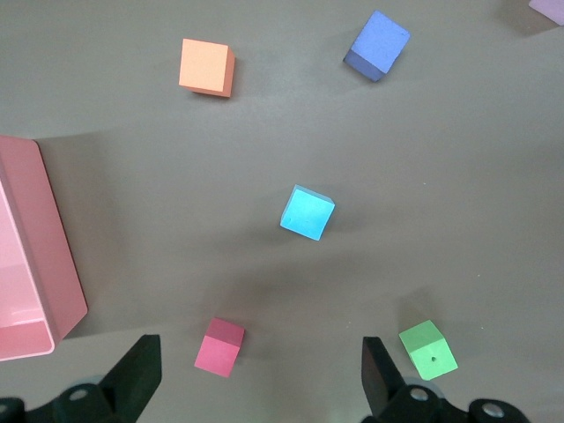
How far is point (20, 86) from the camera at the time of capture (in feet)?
1.700

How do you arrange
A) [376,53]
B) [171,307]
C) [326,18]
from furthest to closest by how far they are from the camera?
[171,307], [326,18], [376,53]

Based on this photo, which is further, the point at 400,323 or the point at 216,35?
the point at 400,323

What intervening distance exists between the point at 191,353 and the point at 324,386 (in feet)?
0.812

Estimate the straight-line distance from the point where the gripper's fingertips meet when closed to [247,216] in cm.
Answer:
40.0

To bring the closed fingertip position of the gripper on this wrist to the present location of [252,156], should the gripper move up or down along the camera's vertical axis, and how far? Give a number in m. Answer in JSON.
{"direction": "up", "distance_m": 0.155}

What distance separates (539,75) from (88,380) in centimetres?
90.8

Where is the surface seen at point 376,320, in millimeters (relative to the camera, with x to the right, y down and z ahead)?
(159, 182, 590)

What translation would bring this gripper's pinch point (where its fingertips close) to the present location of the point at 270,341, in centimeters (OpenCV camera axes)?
(-1.4, 16.0, 43.7)

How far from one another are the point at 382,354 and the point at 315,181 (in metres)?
0.426

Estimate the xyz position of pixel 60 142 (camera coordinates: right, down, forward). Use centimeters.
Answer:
(-35.4, -11.5, 53.5)

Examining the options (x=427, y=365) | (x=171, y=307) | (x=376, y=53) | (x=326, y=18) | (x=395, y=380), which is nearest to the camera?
(x=395, y=380)

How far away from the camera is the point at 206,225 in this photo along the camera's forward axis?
0.560m

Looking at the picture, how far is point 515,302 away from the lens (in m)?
0.581

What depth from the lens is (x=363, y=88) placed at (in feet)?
1.689

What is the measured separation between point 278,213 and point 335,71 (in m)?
0.233

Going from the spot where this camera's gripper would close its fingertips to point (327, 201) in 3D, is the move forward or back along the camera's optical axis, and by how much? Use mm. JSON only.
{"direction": "forward", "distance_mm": 325}

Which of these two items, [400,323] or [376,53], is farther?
[400,323]

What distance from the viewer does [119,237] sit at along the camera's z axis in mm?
566

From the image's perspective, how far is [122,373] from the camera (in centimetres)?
11.7

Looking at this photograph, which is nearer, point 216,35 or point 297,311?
point 216,35

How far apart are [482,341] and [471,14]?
0.531 metres

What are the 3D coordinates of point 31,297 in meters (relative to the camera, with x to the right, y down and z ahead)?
(-0.437, 0.142, 0.584)

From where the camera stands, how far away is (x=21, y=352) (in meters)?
0.506

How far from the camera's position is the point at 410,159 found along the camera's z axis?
0.535 meters

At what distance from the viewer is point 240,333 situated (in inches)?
22.75

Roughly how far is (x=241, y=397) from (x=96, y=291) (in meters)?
0.321
